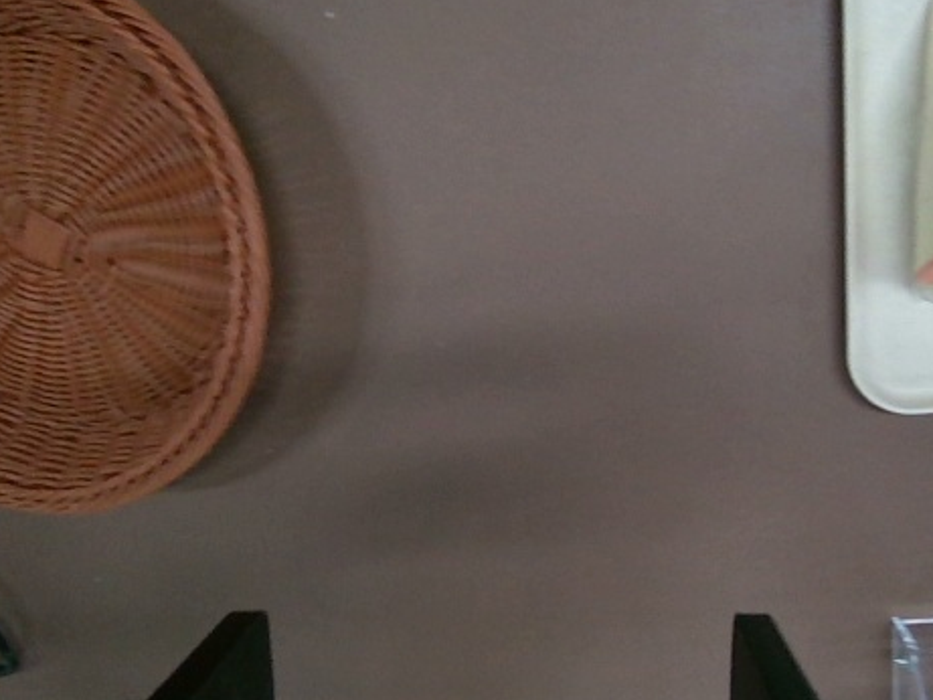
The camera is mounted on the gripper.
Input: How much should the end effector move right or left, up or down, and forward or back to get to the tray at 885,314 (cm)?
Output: right: 17.9cm / up: 4.2cm / forward: 25.2cm
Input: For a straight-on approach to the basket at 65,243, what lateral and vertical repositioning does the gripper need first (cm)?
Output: left: 26.5cm / up: 7.9cm
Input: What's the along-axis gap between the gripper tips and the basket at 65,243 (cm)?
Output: 29.0cm
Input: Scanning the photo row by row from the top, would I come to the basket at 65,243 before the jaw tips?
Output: yes
